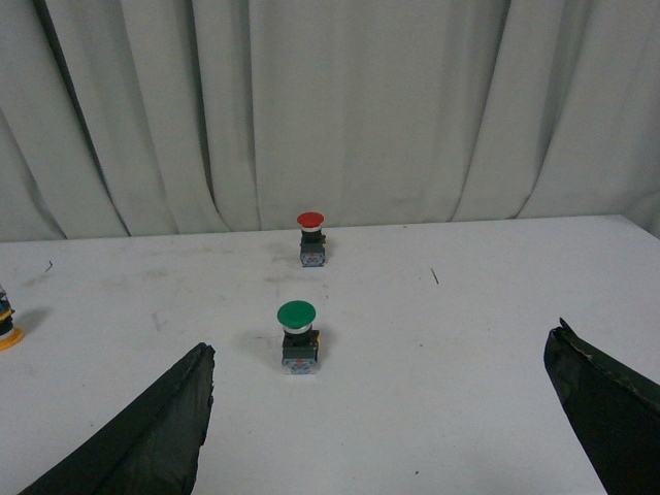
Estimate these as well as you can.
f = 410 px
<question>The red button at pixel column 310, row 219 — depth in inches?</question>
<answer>22.9 in.</answer>
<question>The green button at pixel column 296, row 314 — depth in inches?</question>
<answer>15.9 in.</answer>
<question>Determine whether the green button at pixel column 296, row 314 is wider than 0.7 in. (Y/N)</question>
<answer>Y.</answer>
